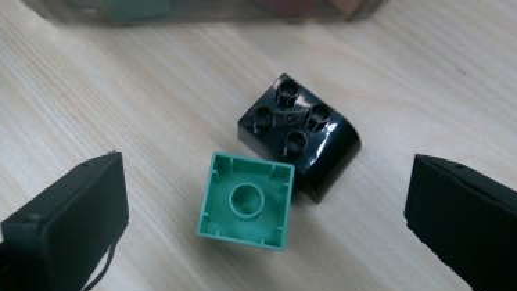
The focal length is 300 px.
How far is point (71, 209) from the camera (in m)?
0.063
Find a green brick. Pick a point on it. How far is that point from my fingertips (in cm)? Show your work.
Where the fingertips would meet: pixel (261, 161), depth: about 11.2 cm
Green brick: pixel (247, 196), depth: about 12.0 cm
Forward = object depth - fingertip depth = 12.0 - 11.2 = 0.8 cm
Right of the fingertips: about -0.5 cm
Down from the fingertips: about 1.4 cm
Distance = sqrt(forward^2 + right^2 + down^2) = sqrt(0.8^2 + (-0.5)^2 + 1.4^2) = 1.7 cm
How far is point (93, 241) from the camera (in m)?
0.071
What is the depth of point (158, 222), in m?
0.132
